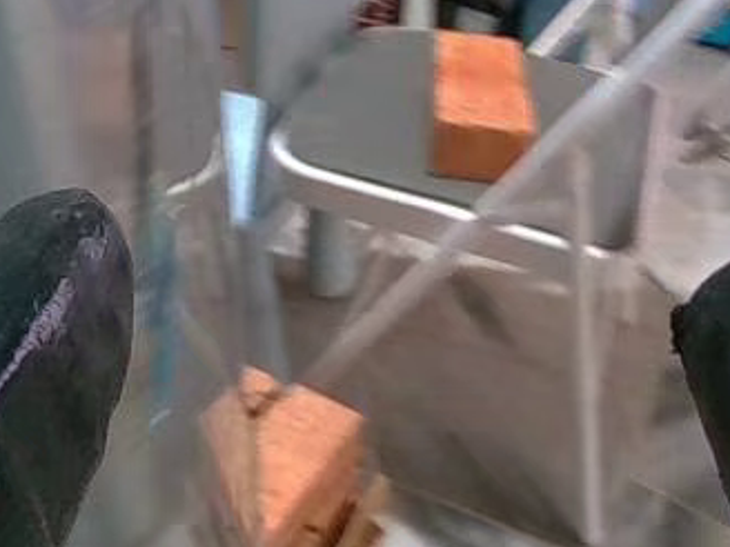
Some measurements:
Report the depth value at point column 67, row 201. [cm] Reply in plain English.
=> That's 10.4 cm.
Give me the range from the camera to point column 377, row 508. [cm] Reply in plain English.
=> The depth is 98.3 cm.
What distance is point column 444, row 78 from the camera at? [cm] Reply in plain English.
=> It's about 91.6 cm away.
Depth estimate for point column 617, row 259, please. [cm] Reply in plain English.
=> The camera is 83.3 cm from point column 617, row 259.
